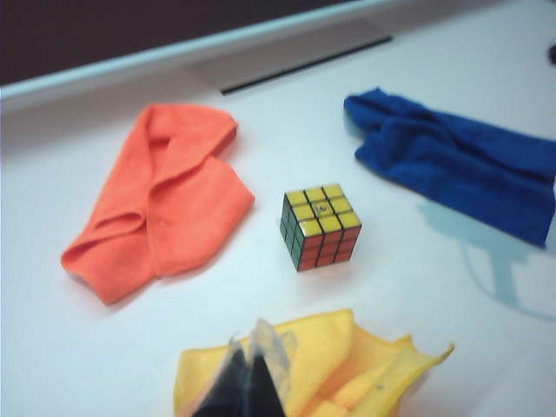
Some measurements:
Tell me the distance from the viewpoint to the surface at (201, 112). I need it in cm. 49.6 cm
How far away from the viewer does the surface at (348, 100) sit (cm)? 58.2 cm
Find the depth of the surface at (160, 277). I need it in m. 0.369 m
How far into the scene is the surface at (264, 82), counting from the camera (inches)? 23.9 in
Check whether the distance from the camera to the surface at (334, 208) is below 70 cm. Yep
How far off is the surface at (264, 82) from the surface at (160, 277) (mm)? 361 mm
